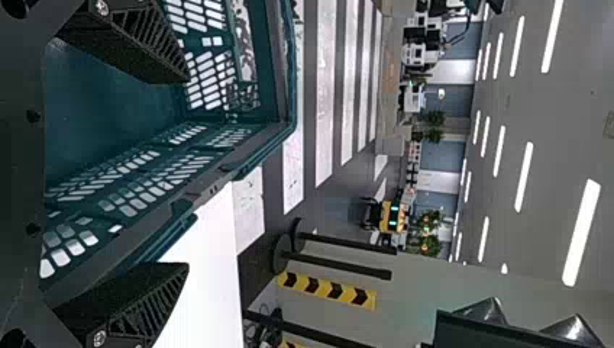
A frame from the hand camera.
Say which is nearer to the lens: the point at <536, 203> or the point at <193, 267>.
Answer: the point at <193, 267>
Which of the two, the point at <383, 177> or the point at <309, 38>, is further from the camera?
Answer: the point at <383, 177>
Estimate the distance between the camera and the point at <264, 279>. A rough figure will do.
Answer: 2.4 m
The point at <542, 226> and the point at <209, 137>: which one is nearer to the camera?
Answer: the point at <209, 137>
